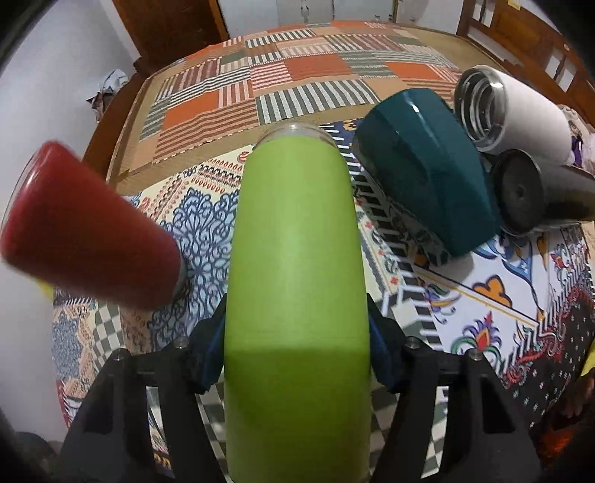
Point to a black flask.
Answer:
(547,189)

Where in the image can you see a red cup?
[81, 230]

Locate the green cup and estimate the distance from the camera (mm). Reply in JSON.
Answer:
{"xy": [293, 282], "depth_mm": 79}

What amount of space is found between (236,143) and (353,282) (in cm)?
43.3

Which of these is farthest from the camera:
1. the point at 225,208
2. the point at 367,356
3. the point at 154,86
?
the point at 154,86

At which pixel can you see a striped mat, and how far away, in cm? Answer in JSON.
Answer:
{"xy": [282, 74], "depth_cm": 51.9}

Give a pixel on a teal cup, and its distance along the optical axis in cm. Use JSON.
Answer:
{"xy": [427, 171], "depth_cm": 9.2}

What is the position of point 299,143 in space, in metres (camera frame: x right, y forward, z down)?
(0.001, 0.108, -0.048)

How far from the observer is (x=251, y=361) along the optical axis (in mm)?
69

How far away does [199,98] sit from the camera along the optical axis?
52.8 cm

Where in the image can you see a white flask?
(521, 111)

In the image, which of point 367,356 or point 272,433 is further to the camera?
point 367,356

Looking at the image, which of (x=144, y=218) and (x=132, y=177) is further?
(x=132, y=177)

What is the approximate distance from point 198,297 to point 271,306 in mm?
87

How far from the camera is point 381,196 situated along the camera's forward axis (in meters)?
0.150

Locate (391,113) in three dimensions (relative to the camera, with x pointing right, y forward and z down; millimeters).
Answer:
(47, 97, -64)

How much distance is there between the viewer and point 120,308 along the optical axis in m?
0.132

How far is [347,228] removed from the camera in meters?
0.096

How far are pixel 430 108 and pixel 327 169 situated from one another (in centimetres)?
6.5

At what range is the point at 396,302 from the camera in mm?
123

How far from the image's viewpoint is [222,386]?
11.5 cm

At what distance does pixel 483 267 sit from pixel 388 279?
0.250 feet

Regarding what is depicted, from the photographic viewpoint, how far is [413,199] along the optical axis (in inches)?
4.04
